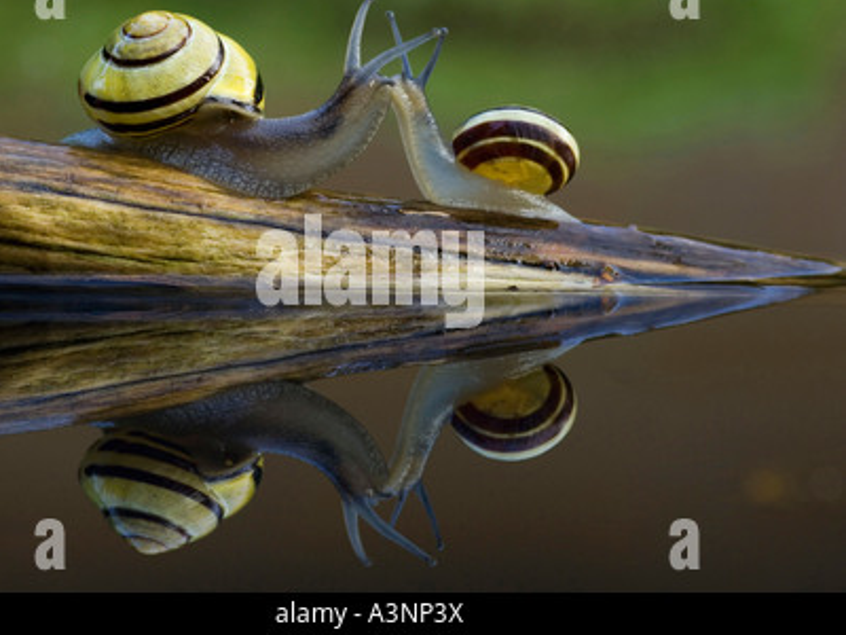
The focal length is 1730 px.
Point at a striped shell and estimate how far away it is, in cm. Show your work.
Location: (166, 75)
Edge pixels: (79, 85), (256, 66)
Span in the image = sqrt((256 - 79)^2 + (85 - 66)^2) = 178 px
Physical span ≈ 2.1 cm
Depth = focal length * physical span / span in the image = 1730 * 2.1 / 178 = 20.4 cm
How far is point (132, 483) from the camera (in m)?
0.14
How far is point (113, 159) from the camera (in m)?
0.21
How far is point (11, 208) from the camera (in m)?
0.20
